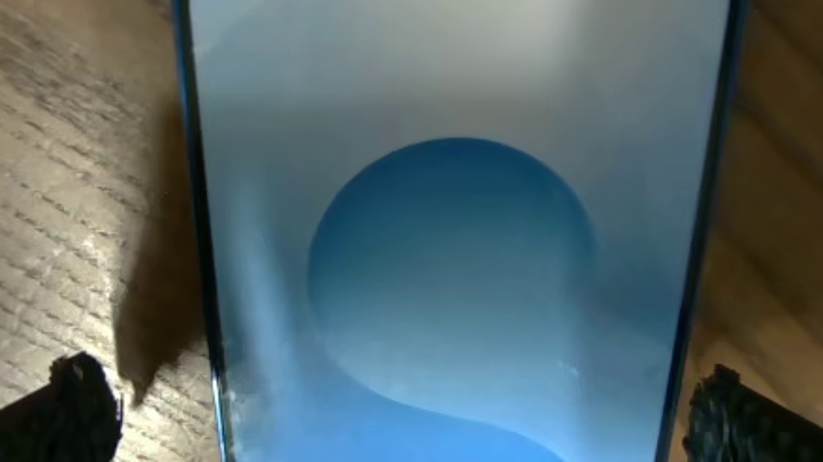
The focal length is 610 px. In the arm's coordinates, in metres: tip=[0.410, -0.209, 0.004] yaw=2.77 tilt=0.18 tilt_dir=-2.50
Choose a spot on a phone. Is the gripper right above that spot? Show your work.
Phone: at (460, 76)
Where the gripper would land: (391, 401)
Error right in the image ~ 0.009 m
Error up in the image ~ 0.052 m
Image right, in the arm's axes = (cos(yaw), sin(yaw)) = (cos(2.77), sin(2.77)) = (-0.932, 0.363)
Image up, in the arm's axes = (-sin(yaw), cos(yaw)) = (-0.363, -0.932)
Move = error right * image right + error up * image up = 0.009 * (-0.932, 0.363) + 0.052 * (-0.363, -0.932) = (-0.027, -0.045) m
Target = tip + move = (0.410, -0.209) + (-0.027, -0.045) = (0.383, -0.254) m
Distance to move = sqrt((-0.027)**2 + (-0.045)**2) = 0.052 m
Lined up (within 0.02 m)? 0.052 >= 0.02, so no
